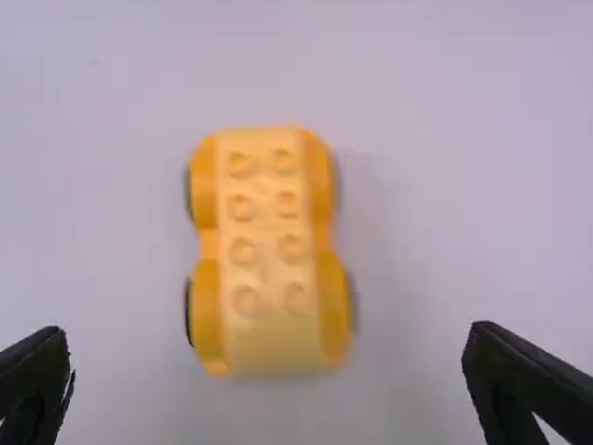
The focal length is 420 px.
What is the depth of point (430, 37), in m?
0.214
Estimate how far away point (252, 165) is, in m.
0.149
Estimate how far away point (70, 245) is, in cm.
18.1
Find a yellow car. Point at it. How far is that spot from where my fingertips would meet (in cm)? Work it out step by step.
Where the fingertips would meet: at (269, 347), depth ~ 9.5 cm
Yellow car: at (273, 255), depth ~ 14.1 cm
Forward = object depth - fingertip depth = 14.1 - 9.5 = 4.6 cm
Right of the fingertips ~ 0.2 cm
Down from the fingertips ~ -1.4 cm
Total distance = sqrt(forward**2 + right**2 + down**2) = sqrt(4.6**2 + 0.2**2 + (-1.4)**2) = 4.8 cm
